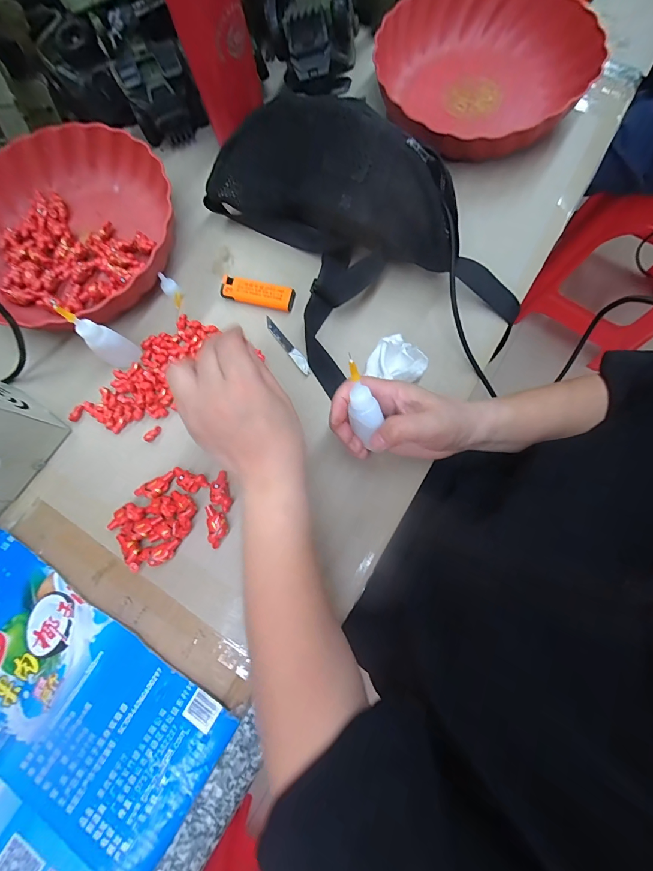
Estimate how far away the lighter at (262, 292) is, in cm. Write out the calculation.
Opposite edges: (221, 285), (294, 300)
Actual size ≈ 8.1 cm
Size in the image = √((294 - 221)² + (300 - 285)²) = 75 px
Focal length ≈ 340 px
Distance = focal length × actual size / size in the image = 340 × 8.1 / 75 = 36.7 cm
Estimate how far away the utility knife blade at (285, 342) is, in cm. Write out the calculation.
Opposite edges: (266, 317), (310, 374)
Actual size ≈ 7.6 cm
Size in the image = √((310 - 266)² + (374 - 317)²) = 72 px
Distance = focal length × actual size / size in the image = 340 × 7.6 / 72 = 35.9 cm
